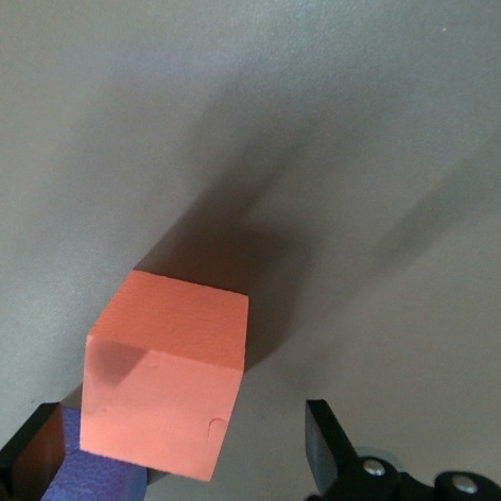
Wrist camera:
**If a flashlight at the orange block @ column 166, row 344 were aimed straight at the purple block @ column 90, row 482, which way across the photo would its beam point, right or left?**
left

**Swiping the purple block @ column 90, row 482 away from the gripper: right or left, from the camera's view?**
left

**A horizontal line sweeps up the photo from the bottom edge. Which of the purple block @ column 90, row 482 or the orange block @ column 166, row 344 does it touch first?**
the purple block

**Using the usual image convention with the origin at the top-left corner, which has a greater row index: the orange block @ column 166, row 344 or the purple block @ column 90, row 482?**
the purple block

